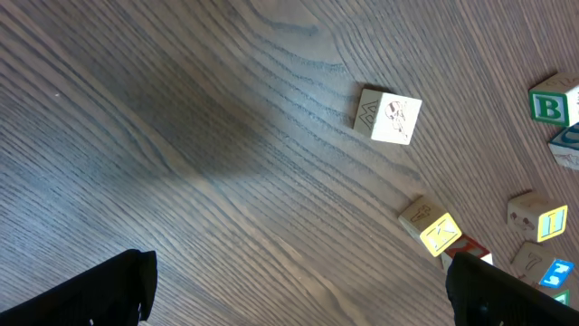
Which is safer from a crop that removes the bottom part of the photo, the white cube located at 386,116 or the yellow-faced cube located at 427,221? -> The white cube
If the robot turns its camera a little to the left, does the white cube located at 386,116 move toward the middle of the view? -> No
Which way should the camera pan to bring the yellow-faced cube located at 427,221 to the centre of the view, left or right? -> Right
